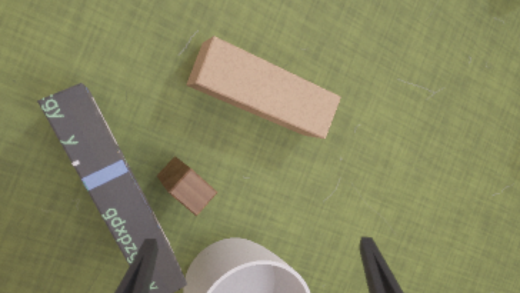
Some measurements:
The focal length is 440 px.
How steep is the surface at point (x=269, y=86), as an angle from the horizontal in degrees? around 0°
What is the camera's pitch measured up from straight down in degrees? around 20°
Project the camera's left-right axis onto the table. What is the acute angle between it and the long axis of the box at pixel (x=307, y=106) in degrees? around 22°
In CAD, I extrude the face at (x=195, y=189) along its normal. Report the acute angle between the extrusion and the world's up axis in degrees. around 0°
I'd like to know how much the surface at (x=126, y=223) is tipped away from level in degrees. around 0°
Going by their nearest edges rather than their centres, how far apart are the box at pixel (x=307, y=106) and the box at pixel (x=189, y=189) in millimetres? around 39 mm
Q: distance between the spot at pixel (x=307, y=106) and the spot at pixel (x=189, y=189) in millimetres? around 83 mm
